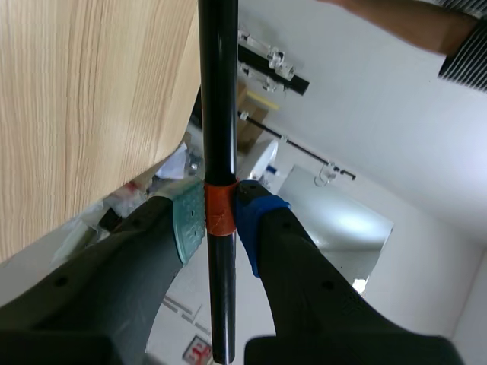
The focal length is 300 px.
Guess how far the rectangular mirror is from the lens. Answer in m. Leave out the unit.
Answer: 2.315
